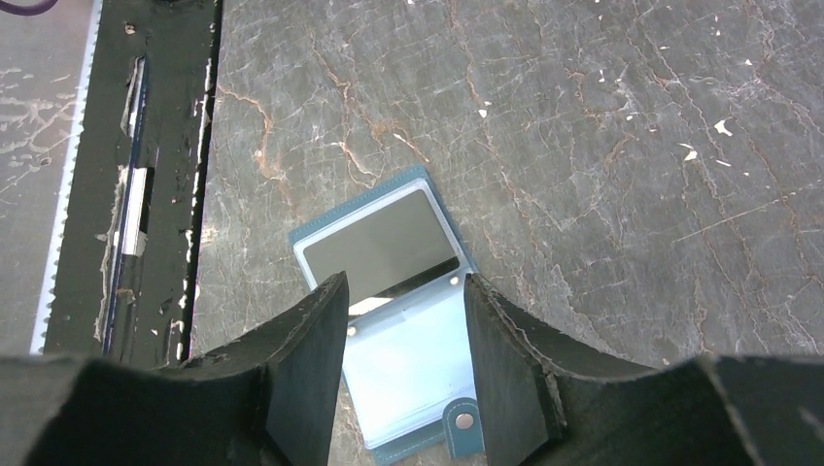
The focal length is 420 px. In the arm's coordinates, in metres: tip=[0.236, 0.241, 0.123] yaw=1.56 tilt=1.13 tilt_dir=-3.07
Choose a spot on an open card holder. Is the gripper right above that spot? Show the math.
Open card holder: at (408, 369)
Spot straight below the gripper: (437, 303)
Error right in the image ≈ -0.017 m
Error up in the image ≈ -0.037 m
Image right, in the arm's axes = (cos(yaw), sin(yaw)) = (cos(1.56), sin(1.56)) = (0.011, 1.000)
Image up, in the arm's axes = (-sin(yaw), cos(yaw)) = (-1.000, 0.011)
Move = error right × image right + error up × image up = -0.017 × (0.011, 1.000) + (-0.037) × (-1.000, 0.011) = (0.037, -0.017) m
Goal = tip + move = (0.236, 0.241) + (0.037, -0.017) = (0.273, 0.224) m
Length of the move = √(0.037² + (-0.017)²) = 0.041 m
Lined up (within 0.02 m)? 0.041 ≥ 0.02, so no
